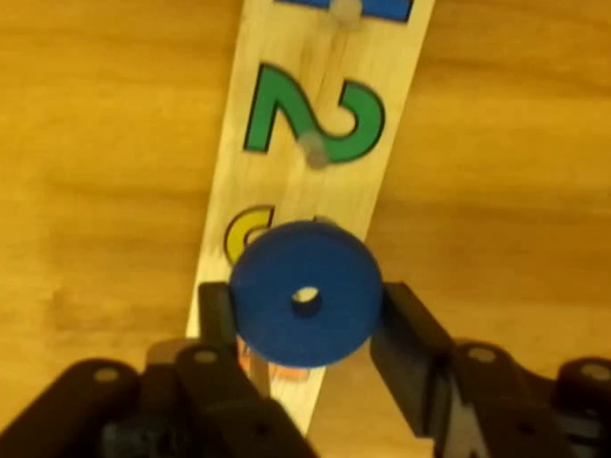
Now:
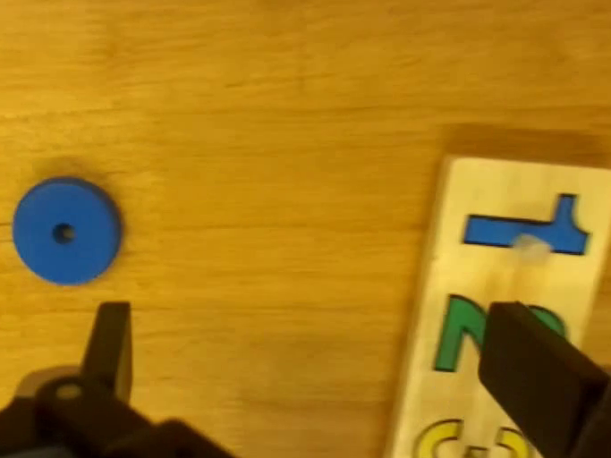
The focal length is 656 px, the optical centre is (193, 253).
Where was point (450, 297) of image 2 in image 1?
[261, 65]
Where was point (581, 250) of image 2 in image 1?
[403, 17]
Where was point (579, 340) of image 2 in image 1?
[395, 123]
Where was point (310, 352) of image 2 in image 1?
[118, 131]
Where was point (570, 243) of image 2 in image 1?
[392, 8]
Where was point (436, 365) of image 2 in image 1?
[246, 144]
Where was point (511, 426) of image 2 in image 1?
[326, 214]
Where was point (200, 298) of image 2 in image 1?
out of view
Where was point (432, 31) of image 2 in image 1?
out of view
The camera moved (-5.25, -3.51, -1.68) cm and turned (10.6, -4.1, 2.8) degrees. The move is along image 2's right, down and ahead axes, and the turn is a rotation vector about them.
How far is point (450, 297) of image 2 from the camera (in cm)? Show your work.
Same point in image 1: (261, 65)
Lens distortion: small
With the camera's turn undone = (261, 65) rotated by (-10.6, 4.1, -2.8) degrees = (300, 186)
Disparity in x = 300 - 450 = -150 px
Pixels from centre = 300 - 193 = 107 px
Depth = (focal length · move right - pixels from centre · move ahead) / disparity = (656 · (-5.25) - 107 · (-1.68)) / (-150) = (-3444 - (-179.76)) / (-150) = -3264.24 / (-150) = 21.8 cm
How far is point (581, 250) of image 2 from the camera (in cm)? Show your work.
Same point in image 1: (403, 17)
Lens distortion: small
With the camera's turn undone = (403, 17) rotated by (-10.6, 4.1, -2.8) degrees = (436, 132)
Disparity in x = 436 - 581 = -145 px
Pixels from centre = 436 - 193 = 243 px
Depth = (focal length · move right - pixels from centre · move ahead) / disparity = (656 · (-5.25) - 243 · (-1.68)) / (-145) = (-3444 - (-408.24)) / (-145) = -3035.76 / (-145) = 20.9 cm
